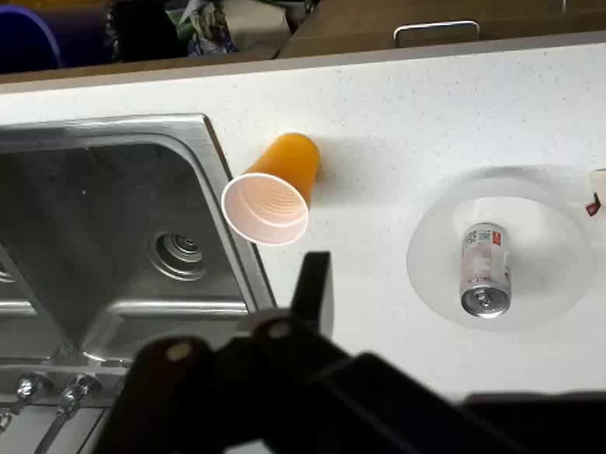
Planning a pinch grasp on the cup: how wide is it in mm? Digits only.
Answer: 78
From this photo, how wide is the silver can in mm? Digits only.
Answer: 53
